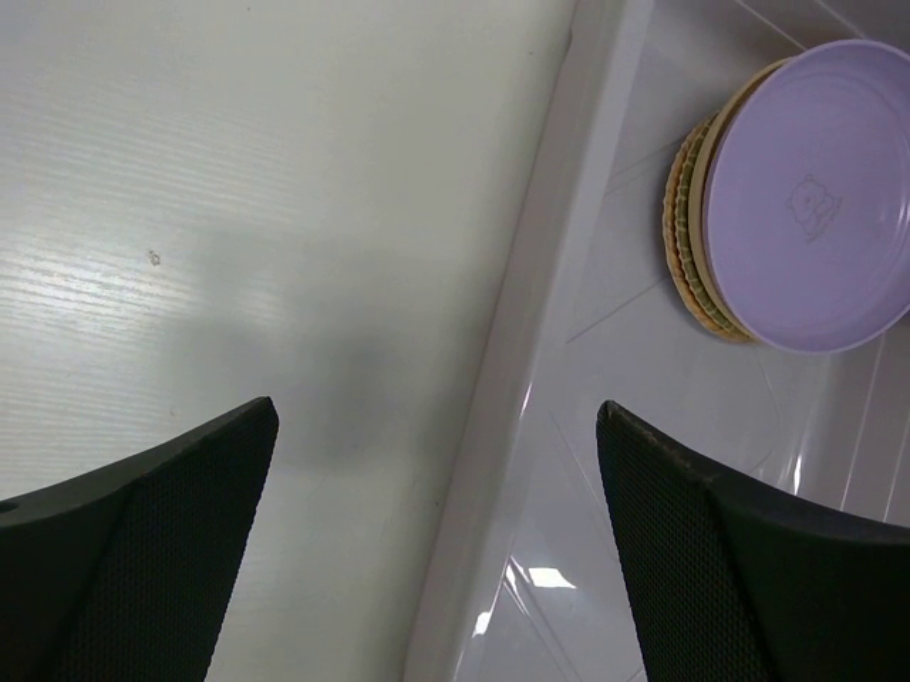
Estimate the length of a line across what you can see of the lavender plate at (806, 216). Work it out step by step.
Physical size ≈ 20.0 cm
Opposite edges: (806, 51), (806, 351)
Size in the image = 351 − 51 = 300 px
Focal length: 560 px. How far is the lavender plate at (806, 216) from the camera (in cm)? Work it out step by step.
Distance from the camera = focal length × physical size / size in the image = 560 × 20.0 / 300 = 37.3 cm
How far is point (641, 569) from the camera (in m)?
0.112
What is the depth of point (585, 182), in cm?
25.5
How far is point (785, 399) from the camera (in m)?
0.476
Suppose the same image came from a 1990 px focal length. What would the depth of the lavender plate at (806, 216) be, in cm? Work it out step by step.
Distance from the camera = focal length × physical size / size in the image = 1990 × 20.0 / 300 = 132.7 cm
